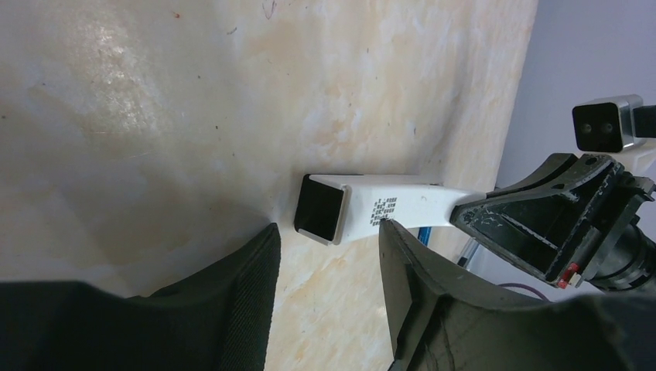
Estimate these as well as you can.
For this photo, is pixel (111, 356) or pixel (631, 44) closer to the camera?
Pixel (111, 356).
From where the camera is, is pixel (630, 171) the more distant one compared to pixel (472, 175)?
No.
Let me know the depth of pixel (339, 325).
10 inches.
does the camera sit more than 4 inches from pixel (236, 332)
No.
